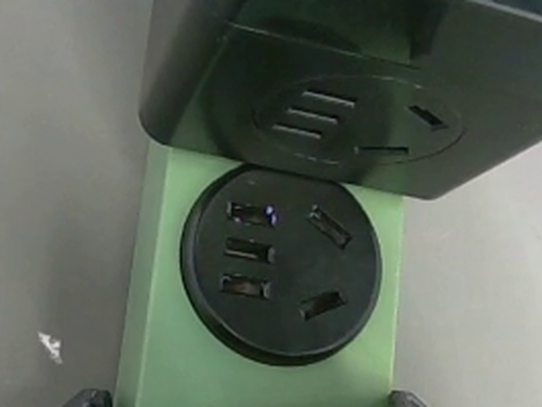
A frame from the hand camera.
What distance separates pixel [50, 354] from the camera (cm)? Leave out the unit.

15.0

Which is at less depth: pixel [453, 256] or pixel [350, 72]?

pixel [350, 72]

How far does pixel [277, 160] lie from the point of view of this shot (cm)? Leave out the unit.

13.4

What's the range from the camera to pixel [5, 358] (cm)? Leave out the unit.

14.7

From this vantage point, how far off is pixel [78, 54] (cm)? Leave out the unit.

17.0

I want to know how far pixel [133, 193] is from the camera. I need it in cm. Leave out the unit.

16.6

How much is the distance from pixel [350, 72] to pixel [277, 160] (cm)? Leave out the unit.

3.1

